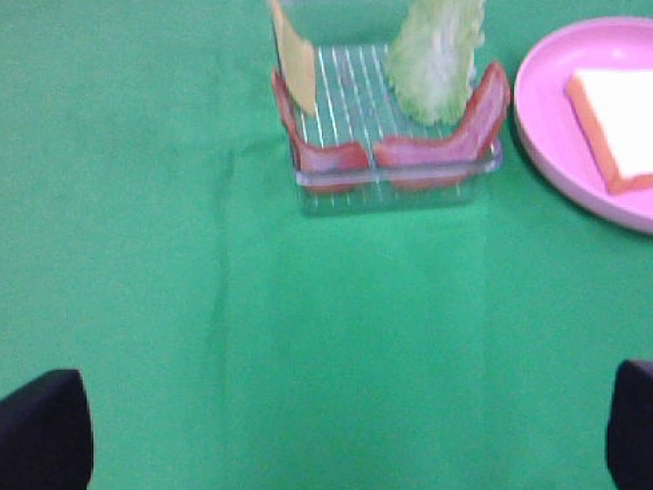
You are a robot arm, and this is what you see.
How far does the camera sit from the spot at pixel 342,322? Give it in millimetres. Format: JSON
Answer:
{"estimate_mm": 393}
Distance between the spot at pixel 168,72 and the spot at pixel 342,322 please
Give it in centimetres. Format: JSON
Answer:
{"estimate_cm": 25.0}
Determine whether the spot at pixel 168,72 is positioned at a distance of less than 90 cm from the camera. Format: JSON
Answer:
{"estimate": true}
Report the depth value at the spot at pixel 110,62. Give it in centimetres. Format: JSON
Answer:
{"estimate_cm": 51.4}
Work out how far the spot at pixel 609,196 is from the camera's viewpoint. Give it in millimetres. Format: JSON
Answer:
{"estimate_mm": 450}
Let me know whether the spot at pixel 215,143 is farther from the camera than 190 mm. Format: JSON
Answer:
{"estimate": true}
